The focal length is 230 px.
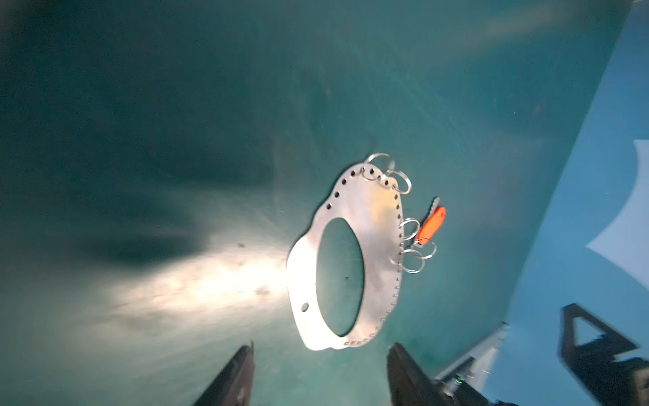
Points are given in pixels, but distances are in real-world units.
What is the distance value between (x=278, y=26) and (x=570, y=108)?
55.0 centimetres

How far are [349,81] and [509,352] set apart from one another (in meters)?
0.802

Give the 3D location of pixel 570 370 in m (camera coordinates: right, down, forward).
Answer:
(0.294, 0.157, 0.263)

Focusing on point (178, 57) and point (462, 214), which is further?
point (462, 214)

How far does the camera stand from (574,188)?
499 mm

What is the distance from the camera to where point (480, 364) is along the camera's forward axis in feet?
1.889

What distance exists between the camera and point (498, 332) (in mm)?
590

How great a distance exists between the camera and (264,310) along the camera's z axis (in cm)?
15.5

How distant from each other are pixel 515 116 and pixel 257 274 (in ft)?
1.171

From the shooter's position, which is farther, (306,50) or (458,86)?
(458,86)

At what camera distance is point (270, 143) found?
0.407 feet

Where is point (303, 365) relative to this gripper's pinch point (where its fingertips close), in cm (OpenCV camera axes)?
(-1.3, 6.1, 10.1)

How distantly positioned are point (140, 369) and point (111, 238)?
0.070m

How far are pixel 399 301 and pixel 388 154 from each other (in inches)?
6.29

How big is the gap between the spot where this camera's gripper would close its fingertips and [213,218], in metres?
0.081

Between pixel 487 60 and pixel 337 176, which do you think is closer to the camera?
pixel 337 176

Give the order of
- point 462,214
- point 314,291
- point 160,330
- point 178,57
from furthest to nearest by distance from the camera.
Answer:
point 462,214
point 314,291
point 160,330
point 178,57

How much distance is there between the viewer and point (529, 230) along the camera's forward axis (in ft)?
1.618

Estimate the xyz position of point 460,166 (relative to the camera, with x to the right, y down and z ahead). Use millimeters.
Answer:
(153, -59, 246)

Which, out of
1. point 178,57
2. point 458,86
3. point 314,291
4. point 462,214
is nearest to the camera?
point 178,57

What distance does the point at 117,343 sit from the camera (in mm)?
111

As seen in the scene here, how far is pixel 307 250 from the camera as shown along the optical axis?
0.161 metres

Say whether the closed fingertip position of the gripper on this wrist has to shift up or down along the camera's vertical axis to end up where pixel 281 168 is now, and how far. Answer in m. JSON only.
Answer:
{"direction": "up", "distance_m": 0.081}

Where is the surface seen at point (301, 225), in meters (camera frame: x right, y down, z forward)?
(-0.012, 0.001, 0.152)

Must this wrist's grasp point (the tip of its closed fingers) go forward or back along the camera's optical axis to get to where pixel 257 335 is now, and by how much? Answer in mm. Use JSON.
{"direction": "forward", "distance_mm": 63}

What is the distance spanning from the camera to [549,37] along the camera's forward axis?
273 millimetres

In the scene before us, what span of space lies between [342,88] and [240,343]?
166mm
